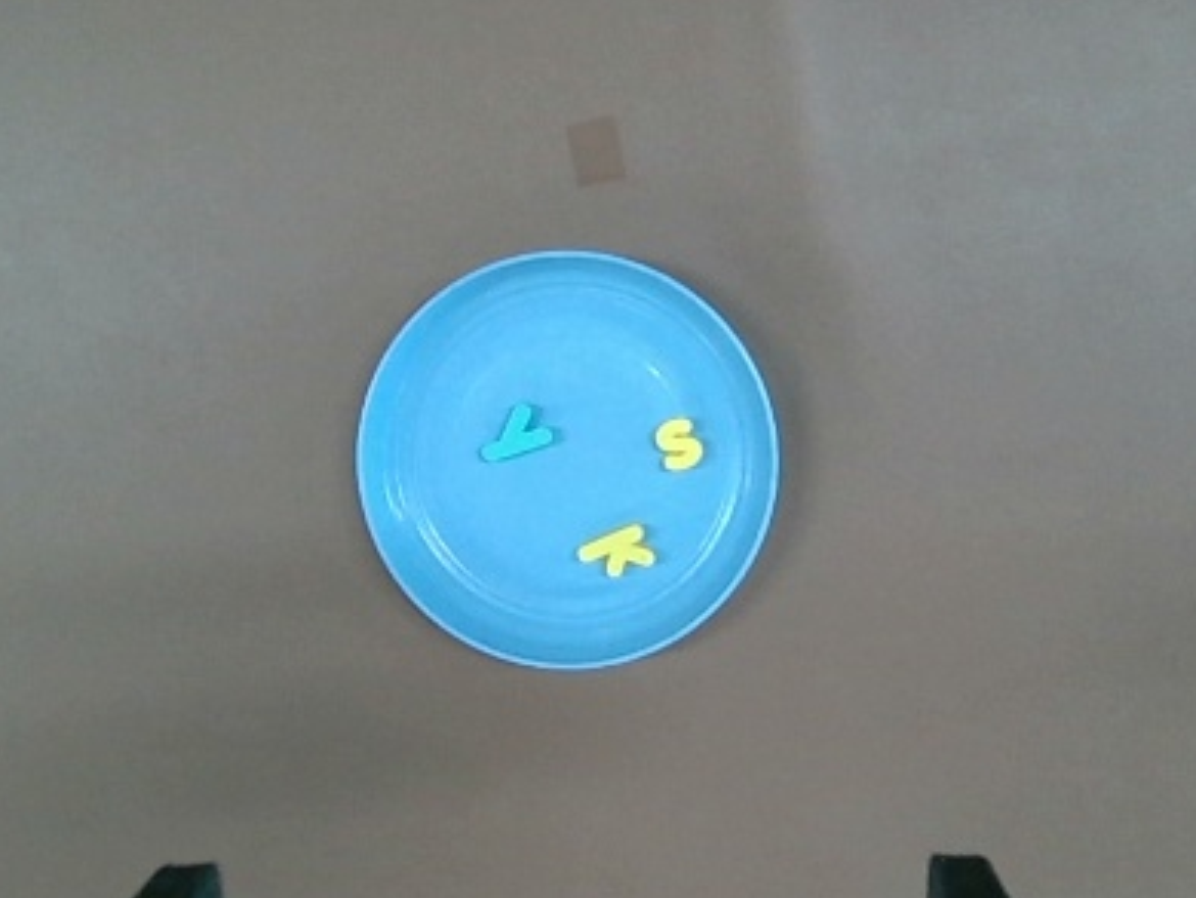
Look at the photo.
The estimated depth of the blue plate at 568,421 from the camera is 57.5 cm.
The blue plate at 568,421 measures 19.8 cm across.
